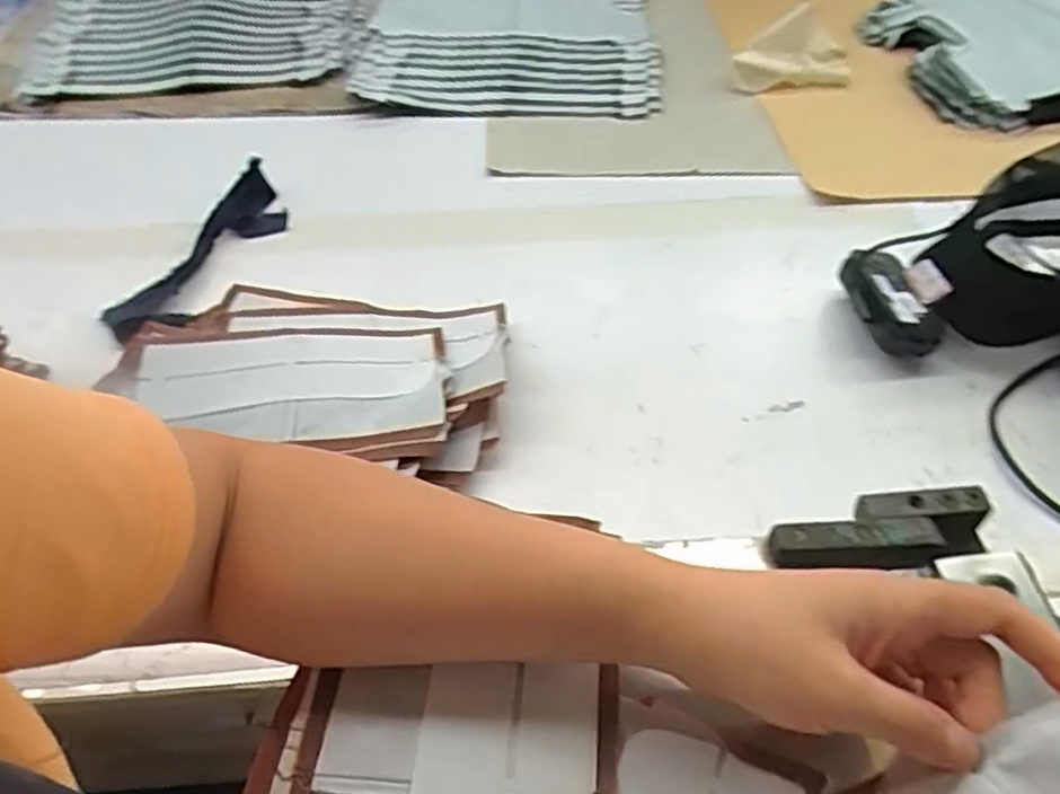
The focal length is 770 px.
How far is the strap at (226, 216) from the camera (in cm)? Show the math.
Endpoints: (272, 186), (121, 343)
Actual span ≈ 20.0 cm
Apparent span = sqrt((272 - 121)^2 + (343 - 186)^2) = 218 px
Depth = focal length * actual span / apparent span = 770 * 20.0 / 218 = 70.6 cm
